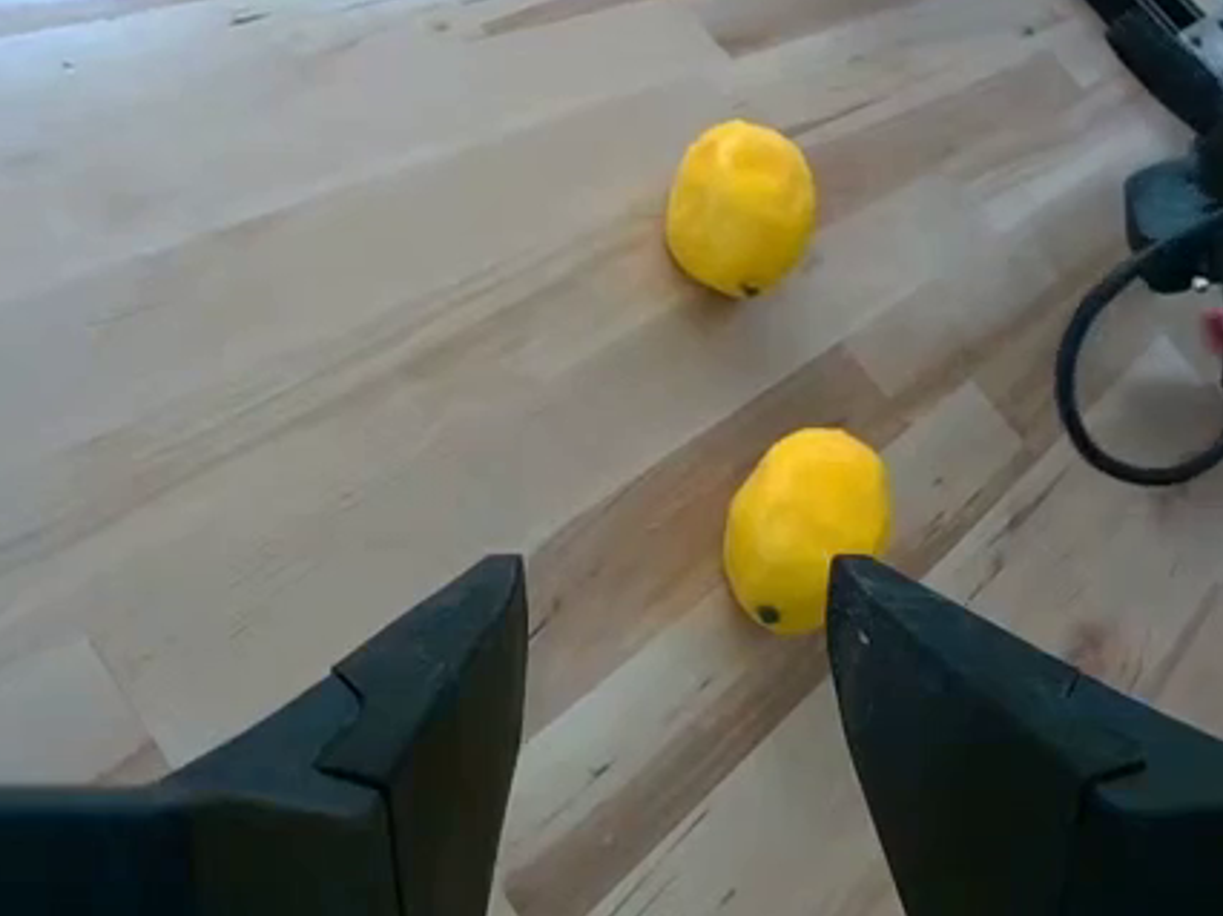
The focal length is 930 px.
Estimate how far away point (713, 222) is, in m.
0.32
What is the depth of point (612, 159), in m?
0.36
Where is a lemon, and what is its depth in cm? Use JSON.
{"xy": [811, 503], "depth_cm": 26.9}
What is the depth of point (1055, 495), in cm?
38.0
